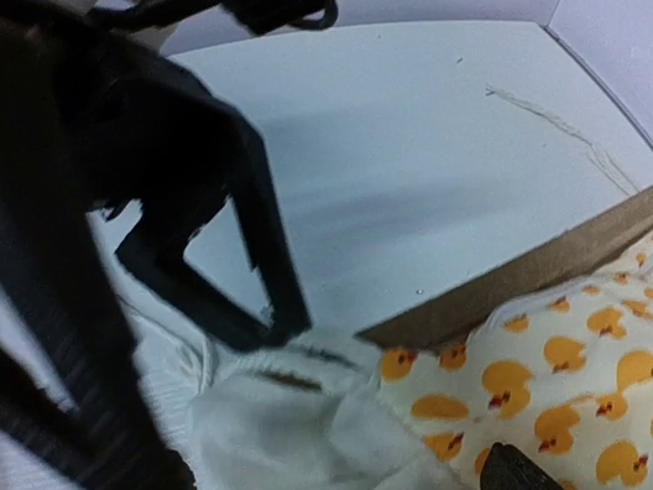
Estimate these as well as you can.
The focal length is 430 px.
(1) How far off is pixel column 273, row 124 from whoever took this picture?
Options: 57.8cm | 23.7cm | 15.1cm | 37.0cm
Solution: 37.0cm
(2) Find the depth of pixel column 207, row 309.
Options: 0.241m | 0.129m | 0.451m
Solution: 0.129m
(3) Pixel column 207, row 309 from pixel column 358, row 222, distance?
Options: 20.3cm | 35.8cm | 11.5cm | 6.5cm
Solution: 20.3cm
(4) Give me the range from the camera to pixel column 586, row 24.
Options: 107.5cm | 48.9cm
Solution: 48.9cm
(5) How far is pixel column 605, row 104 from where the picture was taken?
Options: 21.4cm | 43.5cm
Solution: 43.5cm
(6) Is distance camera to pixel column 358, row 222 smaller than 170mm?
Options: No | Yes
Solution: No
